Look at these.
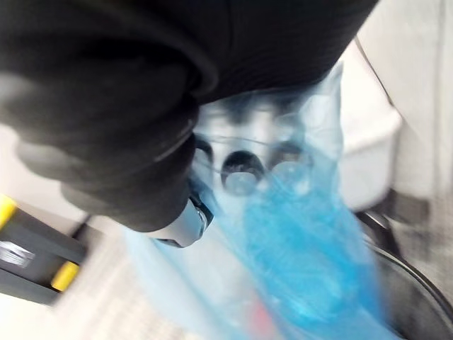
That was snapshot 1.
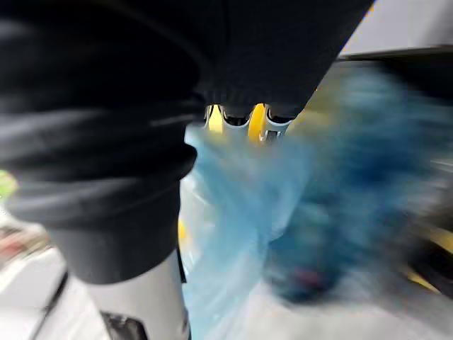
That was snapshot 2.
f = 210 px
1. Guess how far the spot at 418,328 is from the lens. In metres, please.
0.199 m.
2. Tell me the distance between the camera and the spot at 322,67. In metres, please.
0.065 m.
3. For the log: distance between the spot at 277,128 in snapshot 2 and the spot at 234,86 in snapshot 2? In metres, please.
0.071 m.
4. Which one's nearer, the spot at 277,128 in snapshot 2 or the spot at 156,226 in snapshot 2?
The spot at 156,226 in snapshot 2.
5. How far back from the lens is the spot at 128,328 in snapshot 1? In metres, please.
0.567 m.
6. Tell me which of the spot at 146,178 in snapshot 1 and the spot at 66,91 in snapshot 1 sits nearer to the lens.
The spot at 66,91 in snapshot 1.
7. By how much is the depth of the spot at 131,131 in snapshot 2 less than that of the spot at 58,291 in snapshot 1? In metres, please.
0.784 m.
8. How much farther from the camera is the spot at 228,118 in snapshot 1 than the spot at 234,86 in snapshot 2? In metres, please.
0.033 m.
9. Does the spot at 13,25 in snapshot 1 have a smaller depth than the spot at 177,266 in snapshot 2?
Yes.
